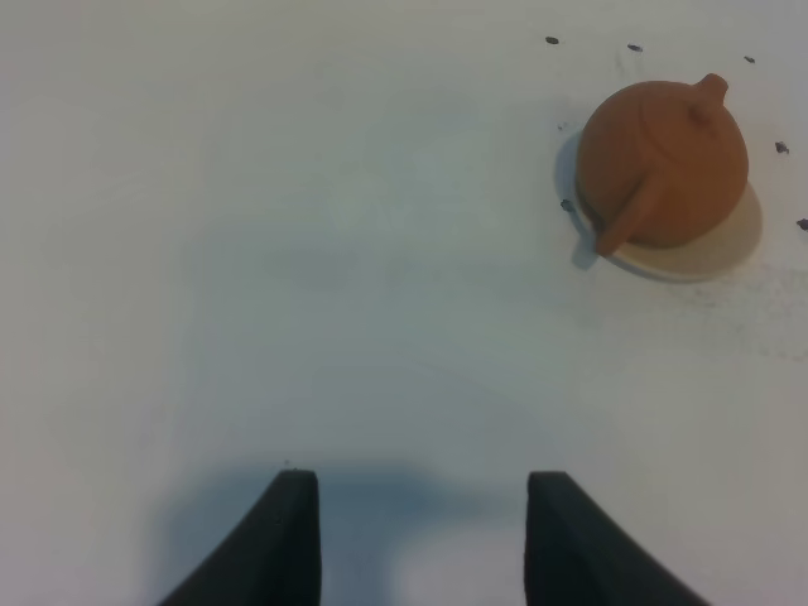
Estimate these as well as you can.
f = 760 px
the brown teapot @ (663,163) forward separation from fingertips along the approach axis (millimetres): 253
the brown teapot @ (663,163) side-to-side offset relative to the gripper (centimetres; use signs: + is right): 11.6
